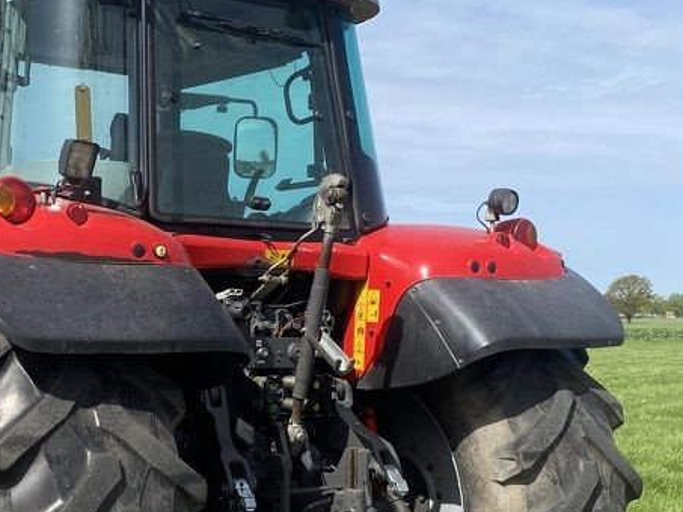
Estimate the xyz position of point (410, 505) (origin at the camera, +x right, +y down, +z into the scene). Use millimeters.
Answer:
(215, 779, 3367)

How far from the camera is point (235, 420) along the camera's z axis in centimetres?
301

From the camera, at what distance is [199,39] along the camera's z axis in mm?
3536

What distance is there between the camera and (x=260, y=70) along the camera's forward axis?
3.73 meters

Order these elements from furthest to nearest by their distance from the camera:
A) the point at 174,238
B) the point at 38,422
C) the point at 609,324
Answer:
the point at 609,324 → the point at 174,238 → the point at 38,422

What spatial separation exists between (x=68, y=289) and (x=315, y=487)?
987 mm

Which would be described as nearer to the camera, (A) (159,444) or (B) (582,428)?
(A) (159,444)

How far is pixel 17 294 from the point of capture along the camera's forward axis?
2.42 meters

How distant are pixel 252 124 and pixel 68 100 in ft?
2.14

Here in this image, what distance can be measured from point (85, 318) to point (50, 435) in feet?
0.92

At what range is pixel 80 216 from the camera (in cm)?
273

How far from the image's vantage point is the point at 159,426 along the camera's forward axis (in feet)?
8.22

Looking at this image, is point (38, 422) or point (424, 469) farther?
point (424, 469)

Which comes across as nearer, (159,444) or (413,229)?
(159,444)

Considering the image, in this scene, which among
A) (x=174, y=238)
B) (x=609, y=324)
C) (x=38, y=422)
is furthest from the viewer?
(x=609, y=324)

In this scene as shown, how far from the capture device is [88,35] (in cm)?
335

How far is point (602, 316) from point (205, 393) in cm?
127

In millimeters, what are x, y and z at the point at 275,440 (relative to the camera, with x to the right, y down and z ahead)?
(-188, 525, 3042)

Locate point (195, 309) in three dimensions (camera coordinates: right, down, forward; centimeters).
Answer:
(-36, 13, 261)

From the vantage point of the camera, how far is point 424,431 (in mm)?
3415

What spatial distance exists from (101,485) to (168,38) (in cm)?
163

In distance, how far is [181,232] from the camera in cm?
332

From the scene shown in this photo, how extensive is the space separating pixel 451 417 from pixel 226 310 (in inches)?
33.9
